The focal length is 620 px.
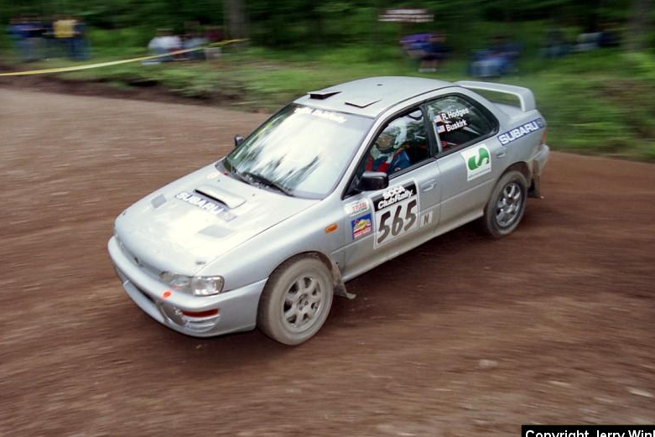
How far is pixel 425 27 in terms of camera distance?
16.8 m

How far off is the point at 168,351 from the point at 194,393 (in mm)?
610

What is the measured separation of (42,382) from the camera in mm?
4389

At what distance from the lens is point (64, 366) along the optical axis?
14.9 ft

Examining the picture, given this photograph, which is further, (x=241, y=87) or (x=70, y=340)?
(x=241, y=87)

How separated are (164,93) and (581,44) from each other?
10110 mm

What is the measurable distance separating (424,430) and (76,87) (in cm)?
1462

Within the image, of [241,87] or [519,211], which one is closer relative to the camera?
[519,211]

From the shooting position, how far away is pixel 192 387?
4.29 meters

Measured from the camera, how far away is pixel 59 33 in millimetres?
19027

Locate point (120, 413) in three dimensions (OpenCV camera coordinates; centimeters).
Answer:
(-137, 129, 404)

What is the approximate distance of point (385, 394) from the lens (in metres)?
4.09

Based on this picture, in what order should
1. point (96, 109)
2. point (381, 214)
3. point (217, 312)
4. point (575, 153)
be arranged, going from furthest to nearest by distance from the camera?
point (96, 109)
point (575, 153)
point (381, 214)
point (217, 312)

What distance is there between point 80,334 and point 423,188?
3069 millimetres

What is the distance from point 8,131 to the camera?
11.3 meters

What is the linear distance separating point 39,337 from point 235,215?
6.28 ft

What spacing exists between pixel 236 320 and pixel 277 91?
9.69m

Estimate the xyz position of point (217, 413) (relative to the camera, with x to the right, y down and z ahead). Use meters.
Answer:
(-0.72, 1.28, 4.03)

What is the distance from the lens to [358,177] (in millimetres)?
4894

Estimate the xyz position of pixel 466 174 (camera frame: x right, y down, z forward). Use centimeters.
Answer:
(126, -40, 562)

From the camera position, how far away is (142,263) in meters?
4.56

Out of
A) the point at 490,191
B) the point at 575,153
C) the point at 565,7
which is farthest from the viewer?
the point at 565,7

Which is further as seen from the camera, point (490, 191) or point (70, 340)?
point (490, 191)
